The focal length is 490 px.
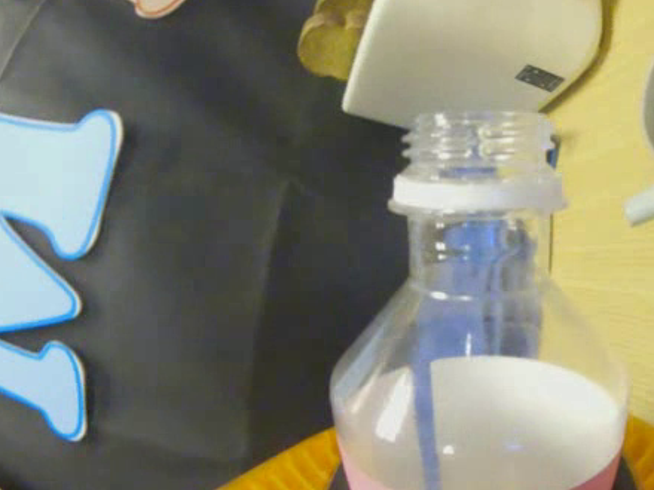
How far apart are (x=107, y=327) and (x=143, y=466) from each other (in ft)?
0.581

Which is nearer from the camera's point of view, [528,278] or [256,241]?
[528,278]

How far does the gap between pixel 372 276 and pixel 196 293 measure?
0.568 ft

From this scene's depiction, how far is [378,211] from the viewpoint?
0.466 metres

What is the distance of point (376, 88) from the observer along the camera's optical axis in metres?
0.374

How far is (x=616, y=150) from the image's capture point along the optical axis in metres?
0.255

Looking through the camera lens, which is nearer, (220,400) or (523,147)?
(523,147)

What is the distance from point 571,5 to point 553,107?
4.25 inches

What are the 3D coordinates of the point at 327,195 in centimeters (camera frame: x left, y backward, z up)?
(0.0, -46.4, 5.5)

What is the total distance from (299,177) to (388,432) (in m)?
0.396

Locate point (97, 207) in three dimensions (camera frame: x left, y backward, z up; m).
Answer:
(0.240, -0.448, 0.039)

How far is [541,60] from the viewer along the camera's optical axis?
285 millimetres

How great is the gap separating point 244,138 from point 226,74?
84 millimetres

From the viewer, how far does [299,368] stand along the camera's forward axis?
0.455 m

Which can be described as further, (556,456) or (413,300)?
(413,300)

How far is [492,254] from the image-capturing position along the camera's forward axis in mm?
84

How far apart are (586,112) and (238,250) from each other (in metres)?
0.335

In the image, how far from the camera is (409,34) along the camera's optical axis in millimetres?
294

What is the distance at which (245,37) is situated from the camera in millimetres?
467

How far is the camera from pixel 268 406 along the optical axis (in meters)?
0.453

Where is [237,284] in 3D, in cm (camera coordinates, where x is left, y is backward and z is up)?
(8.8, -45.3, -4.3)
